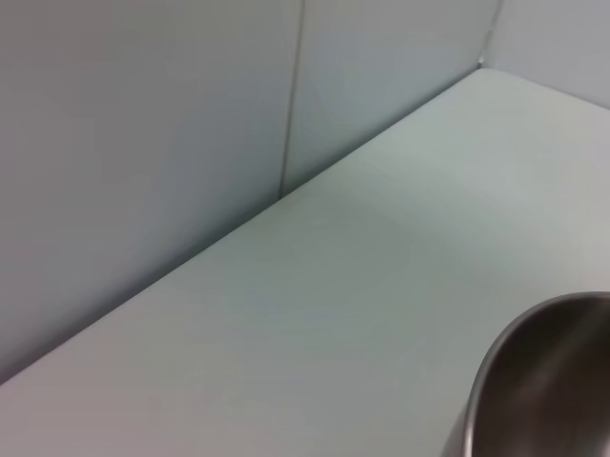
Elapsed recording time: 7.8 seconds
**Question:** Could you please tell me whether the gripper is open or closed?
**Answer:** Can't tell; no gripper fingers are clearly visible.

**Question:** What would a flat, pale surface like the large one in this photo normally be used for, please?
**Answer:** Resting things on

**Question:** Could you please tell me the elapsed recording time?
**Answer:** The elapsed recording time is 7.8 seconds.

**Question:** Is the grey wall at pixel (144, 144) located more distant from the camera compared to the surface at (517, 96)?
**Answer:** No.

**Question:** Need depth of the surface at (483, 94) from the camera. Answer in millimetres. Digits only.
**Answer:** 669

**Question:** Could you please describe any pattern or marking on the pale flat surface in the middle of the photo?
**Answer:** The pale surface looks plain and smooth, with no clear pattern on it.

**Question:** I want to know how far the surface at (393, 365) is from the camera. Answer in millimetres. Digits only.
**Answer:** 367

